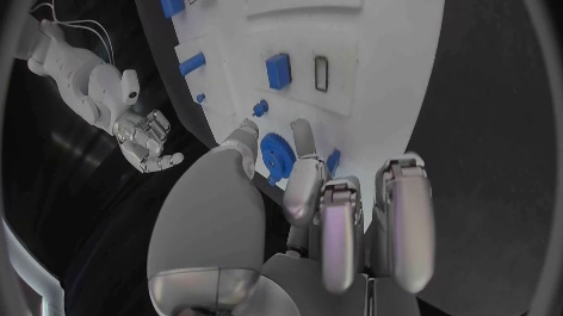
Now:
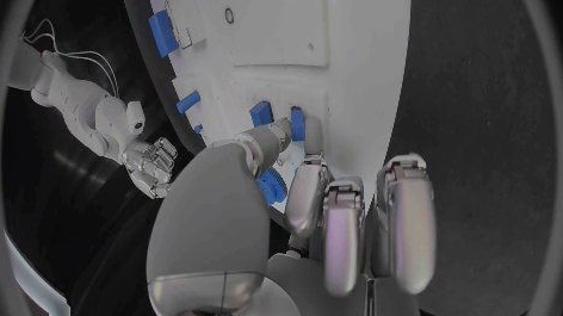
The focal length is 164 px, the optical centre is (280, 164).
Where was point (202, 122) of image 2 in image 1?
[204, 90]
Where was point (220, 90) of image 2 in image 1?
[228, 49]
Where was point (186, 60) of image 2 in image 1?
[192, 21]
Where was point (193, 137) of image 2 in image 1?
[192, 111]
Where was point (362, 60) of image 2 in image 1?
[398, 6]
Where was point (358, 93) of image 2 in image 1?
[392, 42]
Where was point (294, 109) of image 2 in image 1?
[317, 59]
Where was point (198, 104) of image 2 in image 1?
[202, 68]
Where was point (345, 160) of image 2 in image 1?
[371, 123]
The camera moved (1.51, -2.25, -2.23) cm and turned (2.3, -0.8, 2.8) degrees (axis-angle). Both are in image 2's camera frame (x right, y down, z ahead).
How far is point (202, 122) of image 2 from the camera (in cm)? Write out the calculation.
Same point in image 1: (204, 90)
Lens distortion: too large to triangulate
Depth by eye ≈ 28.2 cm
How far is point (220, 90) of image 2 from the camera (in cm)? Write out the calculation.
Same point in image 1: (228, 49)
Lens distortion: too large to triangulate
Depth by eye ≈ 20.9 cm
